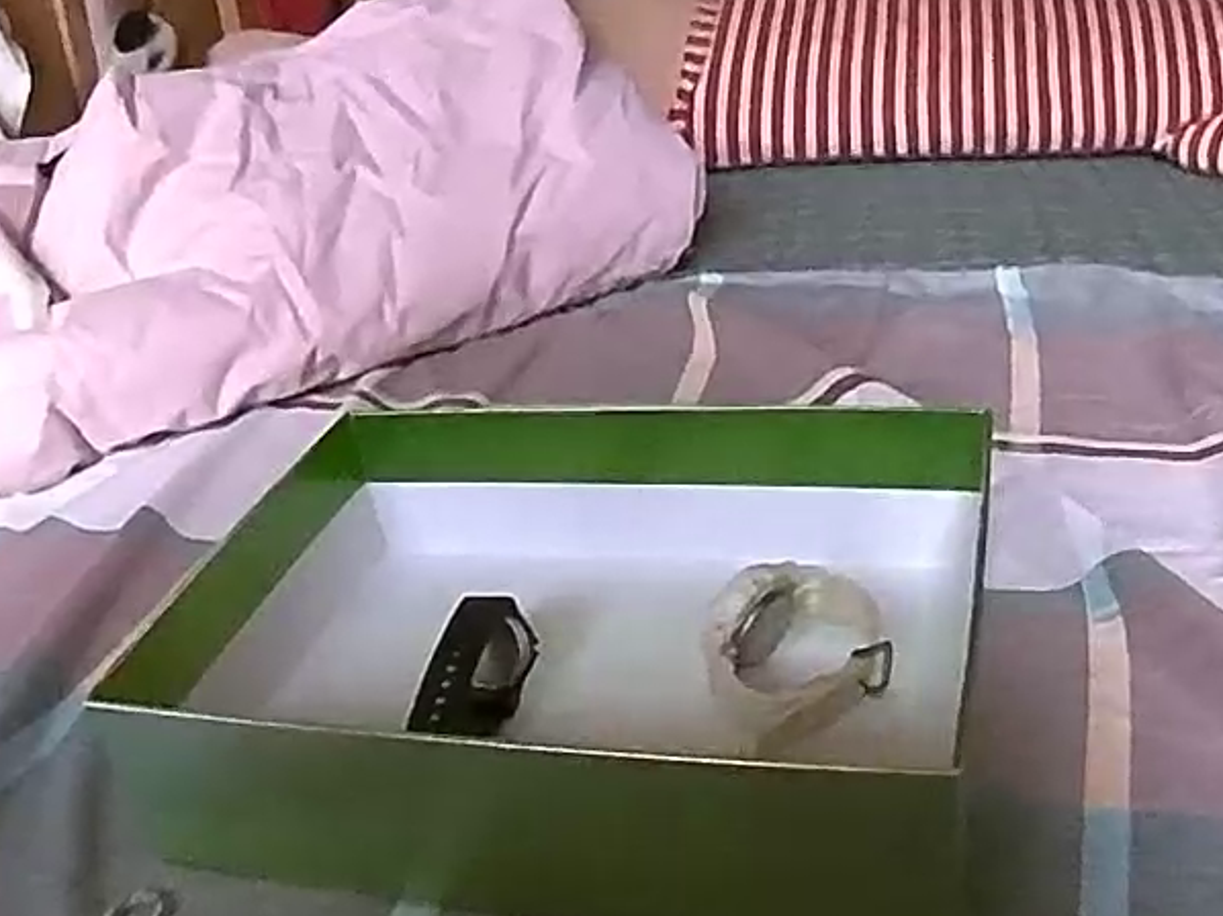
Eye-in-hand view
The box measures 288 millimetres across.
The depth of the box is 350 millimetres.
